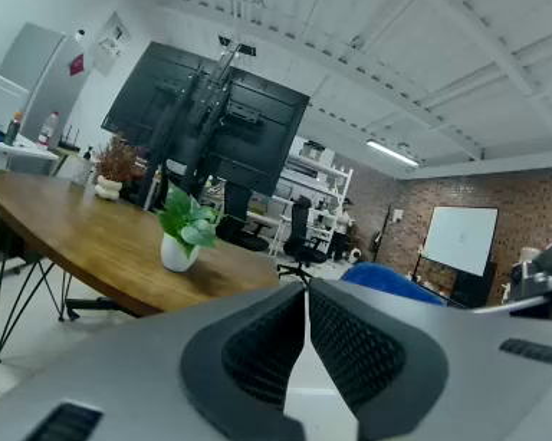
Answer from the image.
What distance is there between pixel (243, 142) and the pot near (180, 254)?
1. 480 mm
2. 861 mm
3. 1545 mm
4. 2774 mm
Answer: 2
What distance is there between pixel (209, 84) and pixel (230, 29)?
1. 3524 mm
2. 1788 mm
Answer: 2
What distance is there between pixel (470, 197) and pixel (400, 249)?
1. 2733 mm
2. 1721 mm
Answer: 2
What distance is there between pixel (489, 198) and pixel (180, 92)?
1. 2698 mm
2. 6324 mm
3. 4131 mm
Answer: 3
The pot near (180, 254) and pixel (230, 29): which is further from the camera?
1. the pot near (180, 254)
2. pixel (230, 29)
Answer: 2
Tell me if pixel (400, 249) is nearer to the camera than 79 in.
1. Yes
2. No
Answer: 2
